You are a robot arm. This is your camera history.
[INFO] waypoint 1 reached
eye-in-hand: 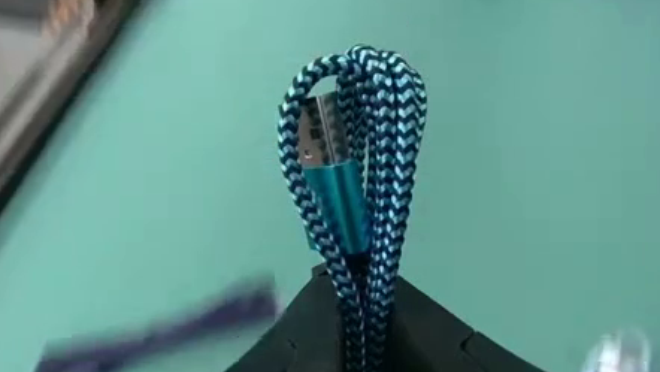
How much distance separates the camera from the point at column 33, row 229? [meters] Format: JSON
{"estimate_m": 0.377}
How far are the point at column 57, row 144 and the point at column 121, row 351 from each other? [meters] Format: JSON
{"estimate_m": 0.222}
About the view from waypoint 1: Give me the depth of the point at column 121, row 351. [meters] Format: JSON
{"estimate_m": 0.311}
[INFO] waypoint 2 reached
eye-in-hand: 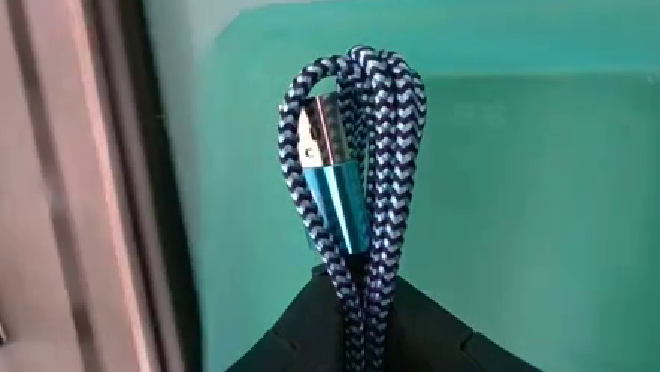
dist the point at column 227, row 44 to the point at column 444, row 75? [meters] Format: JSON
{"estimate_m": 0.073}
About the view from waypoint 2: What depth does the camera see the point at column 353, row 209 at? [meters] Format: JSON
{"estimate_m": 0.088}
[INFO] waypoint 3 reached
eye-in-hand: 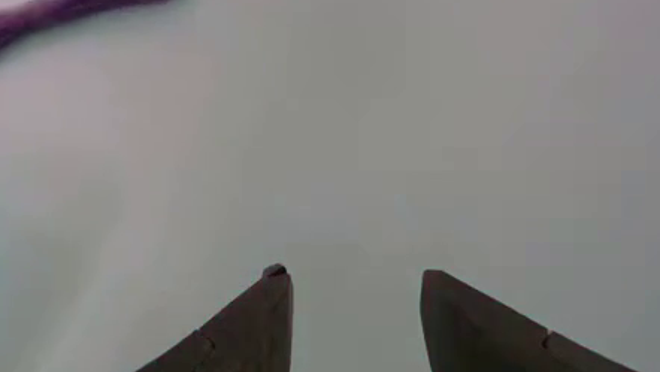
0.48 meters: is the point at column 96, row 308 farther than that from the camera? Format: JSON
{"estimate": false}
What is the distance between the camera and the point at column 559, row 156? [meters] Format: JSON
{"estimate_m": 0.237}
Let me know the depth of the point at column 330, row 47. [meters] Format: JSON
{"estimate_m": 0.261}
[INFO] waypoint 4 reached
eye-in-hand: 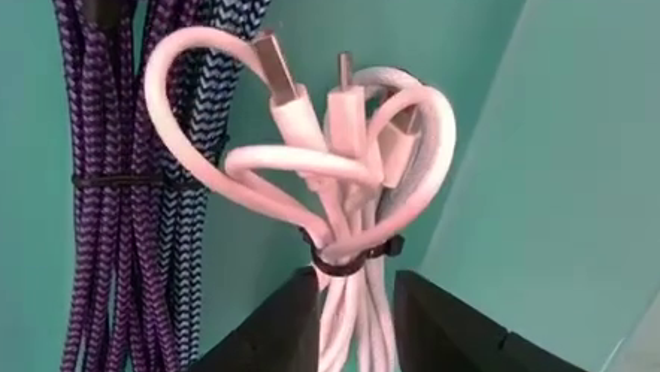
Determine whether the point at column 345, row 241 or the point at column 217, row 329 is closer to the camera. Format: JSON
{"estimate": "point at column 345, row 241"}
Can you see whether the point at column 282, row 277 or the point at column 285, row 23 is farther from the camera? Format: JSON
{"estimate": "point at column 282, row 277"}
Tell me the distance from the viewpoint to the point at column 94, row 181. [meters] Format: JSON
{"estimate_m": 0.101}
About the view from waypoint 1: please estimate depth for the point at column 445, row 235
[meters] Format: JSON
{"estimate_m": 0.329}
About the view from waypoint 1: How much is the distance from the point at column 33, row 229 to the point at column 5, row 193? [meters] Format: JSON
{"estimate_m": 0.057}
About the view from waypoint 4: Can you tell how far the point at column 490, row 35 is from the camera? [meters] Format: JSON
{"estimate_m": 0.105}
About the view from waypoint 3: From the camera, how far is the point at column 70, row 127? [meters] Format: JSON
{"estimate_m": 0.259}
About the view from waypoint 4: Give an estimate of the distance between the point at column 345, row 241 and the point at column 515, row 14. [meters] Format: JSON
{"estimate_m": 0.060}
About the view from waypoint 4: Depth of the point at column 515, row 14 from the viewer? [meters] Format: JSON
{"estimate_m": 0.104}
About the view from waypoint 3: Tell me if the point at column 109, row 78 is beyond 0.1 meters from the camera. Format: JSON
{"estimate": true}
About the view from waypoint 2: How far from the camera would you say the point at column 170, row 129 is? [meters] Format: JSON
{"estimate_m": 0.171}
